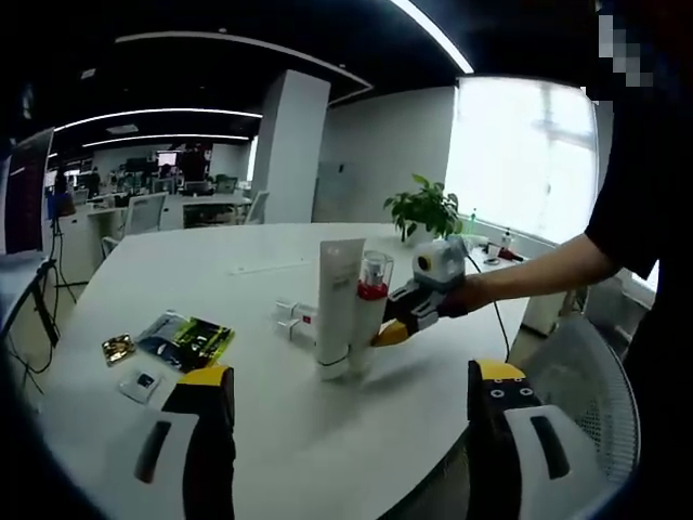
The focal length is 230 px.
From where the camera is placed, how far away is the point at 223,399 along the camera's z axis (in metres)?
0.07

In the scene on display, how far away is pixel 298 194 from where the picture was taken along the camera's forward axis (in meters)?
3.05

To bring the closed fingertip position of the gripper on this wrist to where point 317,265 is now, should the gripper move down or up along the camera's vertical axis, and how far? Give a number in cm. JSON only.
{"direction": "up", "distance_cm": 3.3}

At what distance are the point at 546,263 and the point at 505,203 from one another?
2.25 m

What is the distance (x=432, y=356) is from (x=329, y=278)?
0.793 feet

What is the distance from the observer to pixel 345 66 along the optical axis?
2487mm

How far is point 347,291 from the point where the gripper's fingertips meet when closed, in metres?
0.12

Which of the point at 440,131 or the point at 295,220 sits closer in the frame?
the point at 440,131

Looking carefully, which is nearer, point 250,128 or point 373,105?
point 373,105

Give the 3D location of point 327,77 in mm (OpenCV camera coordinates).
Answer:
(-374, -2901, 2782)

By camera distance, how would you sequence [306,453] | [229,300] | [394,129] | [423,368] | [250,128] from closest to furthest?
1. [306,453]
2. [423,368]
3. [229,300]
4. [394,129]
5. [250,128]

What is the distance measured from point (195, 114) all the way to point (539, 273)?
666.3 cm

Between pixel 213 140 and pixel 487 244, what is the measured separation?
6.58 metres

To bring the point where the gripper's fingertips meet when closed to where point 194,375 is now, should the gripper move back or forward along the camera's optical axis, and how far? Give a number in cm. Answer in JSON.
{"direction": "back", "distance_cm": 4.4}

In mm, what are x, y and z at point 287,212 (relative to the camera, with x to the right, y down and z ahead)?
(-879, -652, 3045)

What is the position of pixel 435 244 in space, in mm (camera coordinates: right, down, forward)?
(126, -23, 325)

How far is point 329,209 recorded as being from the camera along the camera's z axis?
4021mm

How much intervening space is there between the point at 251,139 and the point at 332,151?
2982 millimetres

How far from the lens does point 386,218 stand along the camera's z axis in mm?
3168

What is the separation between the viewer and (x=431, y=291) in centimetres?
33.8

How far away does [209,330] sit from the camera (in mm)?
310

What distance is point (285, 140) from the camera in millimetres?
2638

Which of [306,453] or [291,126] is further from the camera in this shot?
[291,126]

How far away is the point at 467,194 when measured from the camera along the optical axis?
229.0 centimetres

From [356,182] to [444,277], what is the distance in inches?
135.32

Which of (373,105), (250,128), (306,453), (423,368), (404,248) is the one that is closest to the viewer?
(306,453)

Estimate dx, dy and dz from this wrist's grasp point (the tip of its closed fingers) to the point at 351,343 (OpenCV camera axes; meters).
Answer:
(0.003, 0.056, 0.155)
